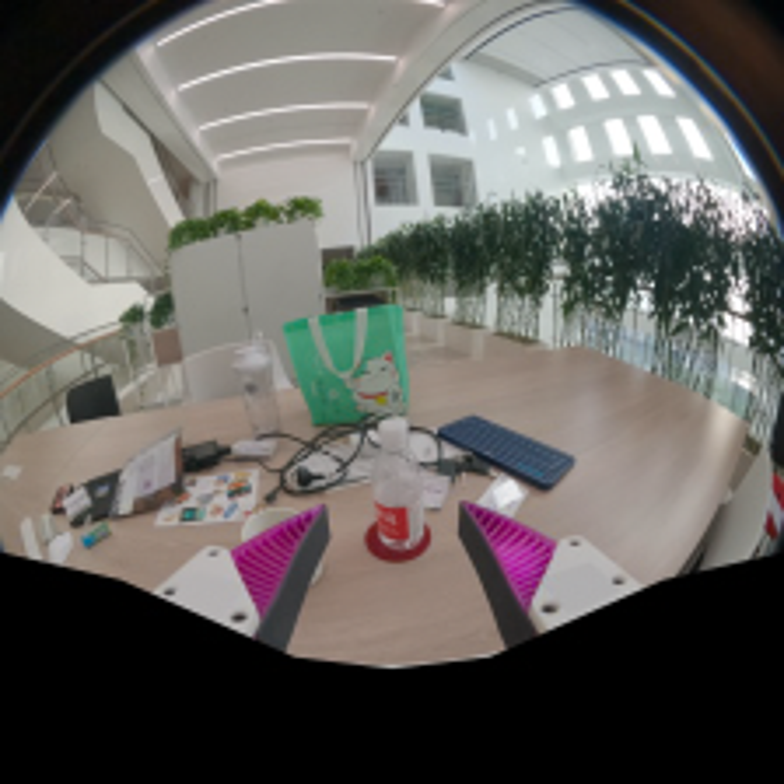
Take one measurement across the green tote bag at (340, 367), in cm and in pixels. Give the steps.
Real size ≈ 23.6 cm
Edge pixels: (299, 375), (403, 357)
Size in the image = √((403 − 299)² + (375 − 357)²) = 106 px
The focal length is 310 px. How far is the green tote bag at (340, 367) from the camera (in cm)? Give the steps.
Distance = focal length × real size ÷ size in the image = 310 × 23.6 ÷ 106 = 69.0 cm
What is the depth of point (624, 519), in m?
0.32
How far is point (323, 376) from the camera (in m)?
0.66
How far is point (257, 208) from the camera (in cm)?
236.5
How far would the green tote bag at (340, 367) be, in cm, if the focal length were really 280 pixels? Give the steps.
Distance = focal length × real size ÷ size in the image = 280 × 23.6 ÷ 106 = 62.3 cm
